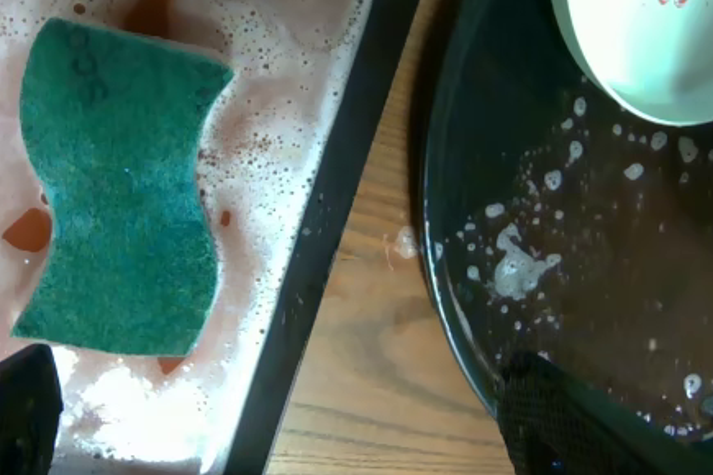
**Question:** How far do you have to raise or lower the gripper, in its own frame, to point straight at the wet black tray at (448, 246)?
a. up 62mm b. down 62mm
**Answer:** b

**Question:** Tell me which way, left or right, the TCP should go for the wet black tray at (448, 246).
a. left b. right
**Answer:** b

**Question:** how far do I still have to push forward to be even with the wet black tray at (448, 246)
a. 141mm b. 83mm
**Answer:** a

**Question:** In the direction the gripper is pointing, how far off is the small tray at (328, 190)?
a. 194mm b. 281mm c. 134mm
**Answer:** c

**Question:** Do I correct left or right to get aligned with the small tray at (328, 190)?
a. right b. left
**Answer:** a

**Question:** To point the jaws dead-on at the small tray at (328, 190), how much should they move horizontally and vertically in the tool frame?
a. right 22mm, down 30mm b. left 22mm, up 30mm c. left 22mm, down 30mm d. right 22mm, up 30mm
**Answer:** a

